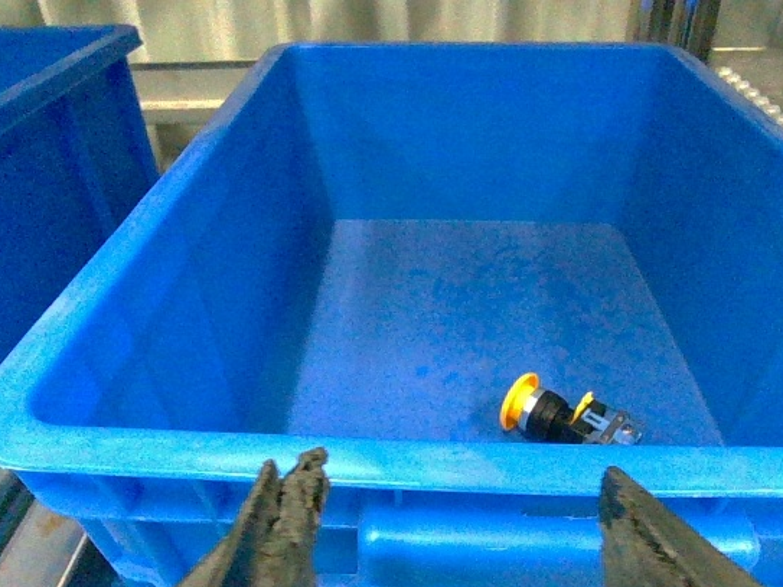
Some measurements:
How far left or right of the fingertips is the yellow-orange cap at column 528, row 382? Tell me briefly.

Roughly 6.5 centimeters to the right.

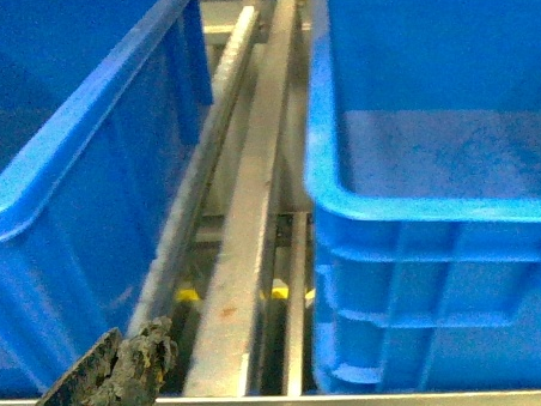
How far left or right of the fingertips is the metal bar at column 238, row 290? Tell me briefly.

Roughly 7.1 centimeters to the left.

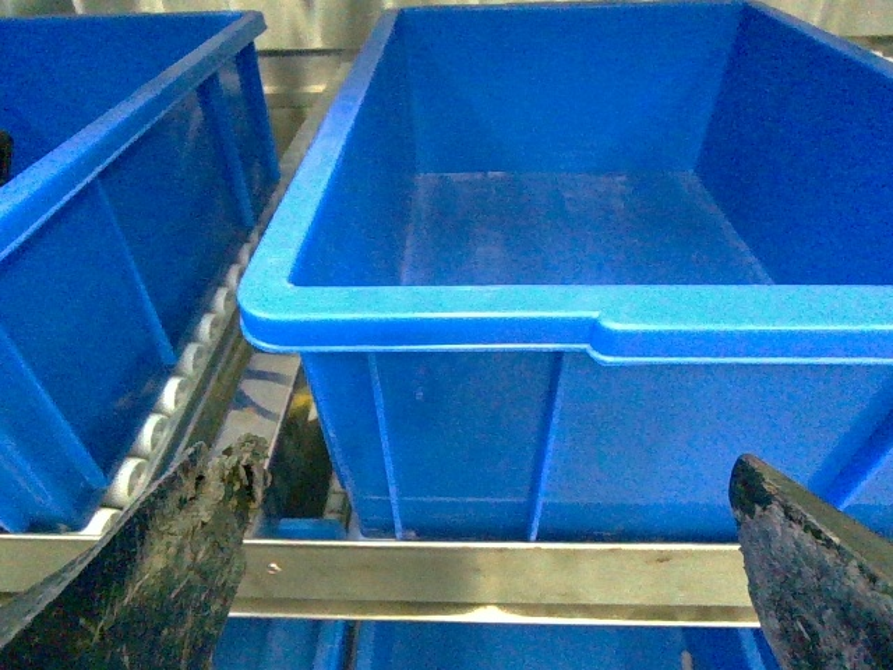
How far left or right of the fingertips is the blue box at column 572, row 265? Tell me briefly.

Roughly 10.4 centimeters to the right.

